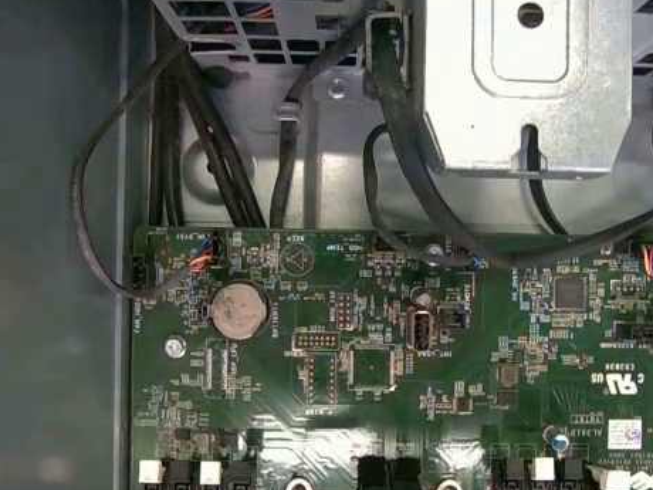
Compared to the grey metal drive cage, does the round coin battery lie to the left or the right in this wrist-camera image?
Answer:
Left
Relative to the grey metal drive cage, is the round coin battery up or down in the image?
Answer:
Down
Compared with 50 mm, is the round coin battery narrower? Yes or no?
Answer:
Yes
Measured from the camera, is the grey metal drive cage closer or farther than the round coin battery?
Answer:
Closer
